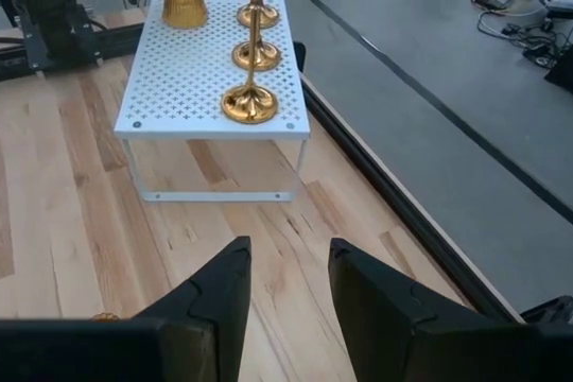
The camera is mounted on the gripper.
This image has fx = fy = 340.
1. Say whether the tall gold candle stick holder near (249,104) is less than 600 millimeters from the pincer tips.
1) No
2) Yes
2) Yes
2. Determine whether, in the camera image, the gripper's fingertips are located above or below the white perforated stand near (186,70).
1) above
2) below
2) below
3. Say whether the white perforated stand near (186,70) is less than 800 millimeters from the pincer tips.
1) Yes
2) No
1) Yes
